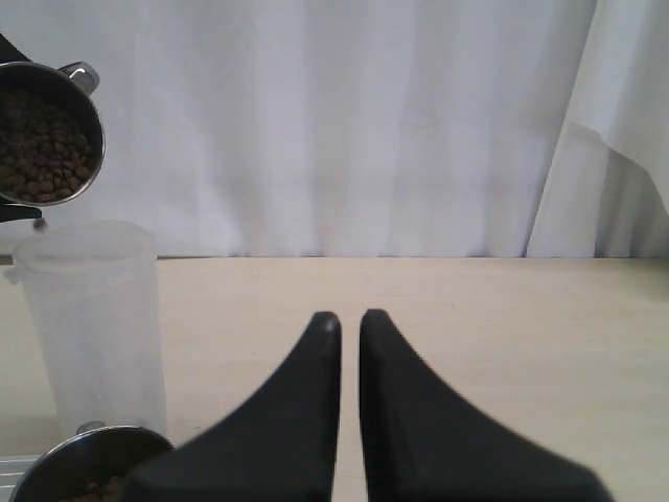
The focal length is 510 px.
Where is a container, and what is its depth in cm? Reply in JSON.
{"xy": [87, 276], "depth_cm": 30.1}
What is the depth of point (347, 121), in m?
0.662
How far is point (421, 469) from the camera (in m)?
0.056
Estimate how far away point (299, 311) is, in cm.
60.0
